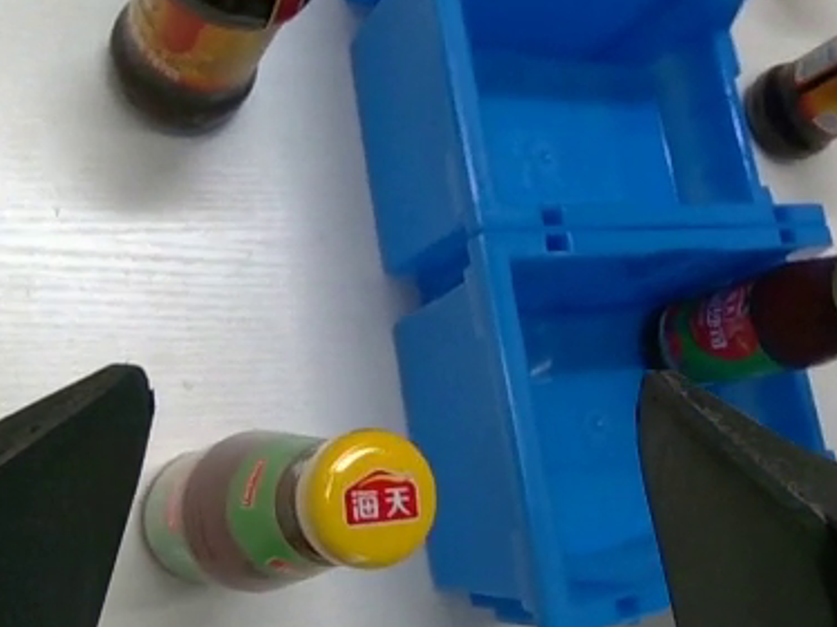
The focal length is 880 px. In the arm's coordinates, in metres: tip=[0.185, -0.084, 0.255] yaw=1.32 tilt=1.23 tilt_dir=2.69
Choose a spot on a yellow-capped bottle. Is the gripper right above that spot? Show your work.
Yellow-capped bottle: pixel (265, 509)
Going straight down, the gripper lands at: (120, 482)
Error right in the image: about 0.012 m
Error up in the image: about -0.016 m
Image right, in the arm's axes = (cos(yaw), sin(yaw)) = (cos(1.32), sin(1.32)) = (0.248, 0.969)
Image up, in the arm's axes = (-sin(yaw), cos(yaw)) = (-0.969, 0.248)
Move = error right * image right + error up * image up = 0.012 * (0.248, 0.969) + (-0.016) * (-0.969, 0.248) = (0.018, 0.008) m
Goal = tip + move = (0.185, -0.084) + (0.018, 0.008) = (0.203, -0.076) m
Distance to move = sqrt(0.018^2 + 0.008^2) = 0.01970 m
Lined up (within 0.02 m)? 0.01970 < 0.02, so yes
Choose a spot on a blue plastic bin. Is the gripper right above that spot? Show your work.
Blue plastic bin: pixel (518, 359)
Going straight down, the gripper lands at: (120, 482)
Error right in the image: about 0.119 m
Error up in the image: about 0.043 m
Image right, in the arm's axes = (cos(yaw), sin(yaw)) = (cos(1.32), sin(1.32)) = (0.248, 0.969)
Image up, in the arm's axes = (-sin(yaw), cos(yaw)) = (-0.969, 0.248)
Move = error right * image right + error up * image up = 0.119 * (0.248, 0.969) + 0.043 * (-0.969, 0.248) = (-0.012, 0.126) m
Goal = tip + move = (0.185, -0.084) + (-0.012, 0.126) = (0.173, 0.042) m
Distance to move = sqrt((-0.012)^2 + 0.126^2) = 0.127 m
Lined up (within 0.02 m)? 0.127 >= 0.02, so no
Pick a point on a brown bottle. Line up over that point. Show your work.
Brown bottle: pixel (806, 312)
Going straight down, the gripper lands at: (120, 482)
Error right in the image: about 0.275 m
Error up in the image: about 0.080 m
Image right, in the arm's axes = (cos(yaw), sin(yaw)) = (cos(1.32), sin(1.32)) = (0.248, 0.969)
Image up, in the arm's axes = (-sin(yaw), cos(yaw)) = (-0.969, 0.248)
Move = error right * image right + error up * image up = 0.275 * (0.248, 0.969) + 0.080 * (-0.969, 0.248) = (-0.009, 0.286) m
Goal = tip + move = (0.185, -0.084) + (-0.009, 0.286) = (0.176, 0.202) m
Distance to move = sqrt((-0.009)^2 + 0.286^2) = 0.286 m
Lined up already (within 0.02 m)? 0.286 >= 0.02, so no
